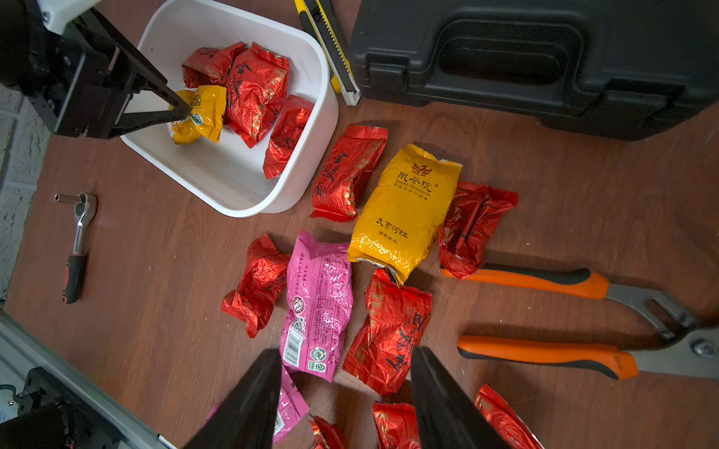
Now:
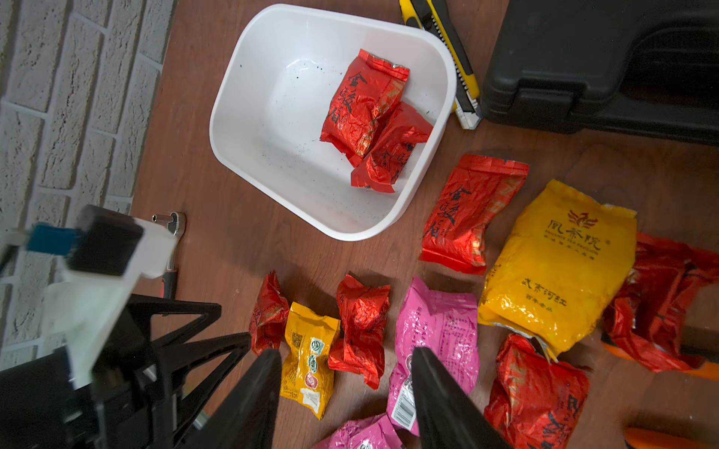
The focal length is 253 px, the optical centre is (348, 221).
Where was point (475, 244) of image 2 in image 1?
[346, 195]
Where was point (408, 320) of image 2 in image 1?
[293, 266]
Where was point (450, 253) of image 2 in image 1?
[331, 207]
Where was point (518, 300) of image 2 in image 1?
[373, 236]
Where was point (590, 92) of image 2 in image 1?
[413, 65]
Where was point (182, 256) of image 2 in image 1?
[93, 239]
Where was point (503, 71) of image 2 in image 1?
[357, 48]
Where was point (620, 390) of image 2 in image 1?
[456, 308]
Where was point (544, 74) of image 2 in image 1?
[380, 49]
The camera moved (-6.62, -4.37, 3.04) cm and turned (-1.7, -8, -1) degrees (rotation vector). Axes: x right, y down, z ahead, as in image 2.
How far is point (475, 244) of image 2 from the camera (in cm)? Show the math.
Match in image 1: (346, 195)
Lens distortion: small
Without the rotation = (346, 195) rotated by (1.7, 8, 1) degrees = (382, 187)
Disparity in x = 382 - 475 = -93 px
Pixels from centre = 382 - 348 = 34 px
Depth = (focal length * move right - pixels from centre * move ahead) / disparity = (253 * (-6.62) - 34 * 3.04) / (-93) = (-1674.86 - 103.36) / (-93) = -1778.22 / (-93) = 19.1 cm
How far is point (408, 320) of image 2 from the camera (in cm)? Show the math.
Match in image 1: (293, 266)
Lens distortion: small
Without the rotation = (293, 266) rotated by (1.7, 8, 1) degrees = (329, 257)
Disparity in x = 329 - 408 = -79 px
Pixels from centre = 329 - 348 = -19 px
Depth = (focal length * move right - pixels from centre * move ahead) / disparity = (253 * (-6.62) - (-19) * 3.04) / (-79) = (-1674.86 - (-57.76)) / (-79) = -1617.1 / (-79) = 20.5 cm
